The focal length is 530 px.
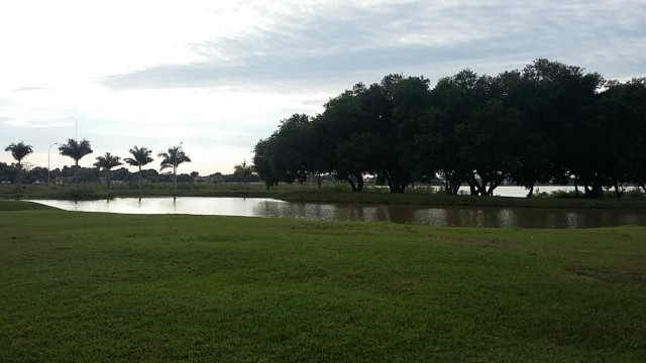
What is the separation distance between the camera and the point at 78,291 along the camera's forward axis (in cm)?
820

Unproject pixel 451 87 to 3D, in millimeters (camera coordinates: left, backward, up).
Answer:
(-13433, -55562, 9851)

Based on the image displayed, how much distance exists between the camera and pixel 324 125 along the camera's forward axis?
211 feet

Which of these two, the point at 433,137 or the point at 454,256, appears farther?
the point at 433,137

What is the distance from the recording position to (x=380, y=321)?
7.00 m

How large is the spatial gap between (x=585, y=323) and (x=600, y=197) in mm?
53502

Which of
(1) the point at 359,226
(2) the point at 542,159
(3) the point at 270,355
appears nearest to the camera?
(3) the point at 270,355

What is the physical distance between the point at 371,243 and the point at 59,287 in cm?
670

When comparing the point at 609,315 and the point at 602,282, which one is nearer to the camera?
the point at 609,315

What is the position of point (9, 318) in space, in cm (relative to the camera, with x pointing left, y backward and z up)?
(427, -725, -186)

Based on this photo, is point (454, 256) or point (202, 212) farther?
point (202, 212)

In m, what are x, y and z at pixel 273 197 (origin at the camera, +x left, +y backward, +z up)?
(6.49, -69.12, -2.03)

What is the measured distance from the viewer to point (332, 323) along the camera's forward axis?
693 centimetres

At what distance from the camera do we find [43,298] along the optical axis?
7.91m

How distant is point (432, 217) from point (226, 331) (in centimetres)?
2724

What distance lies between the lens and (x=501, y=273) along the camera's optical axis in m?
9.21

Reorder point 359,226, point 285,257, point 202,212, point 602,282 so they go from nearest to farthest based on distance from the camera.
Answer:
point 602,282, point 285,257, point 359,226, point 202,212

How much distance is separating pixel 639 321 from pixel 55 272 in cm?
939

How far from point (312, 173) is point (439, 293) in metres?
66.4

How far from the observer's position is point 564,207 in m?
43.1

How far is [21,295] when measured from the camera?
8156 mm

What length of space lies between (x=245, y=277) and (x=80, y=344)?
309cm

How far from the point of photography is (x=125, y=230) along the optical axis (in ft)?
52.3
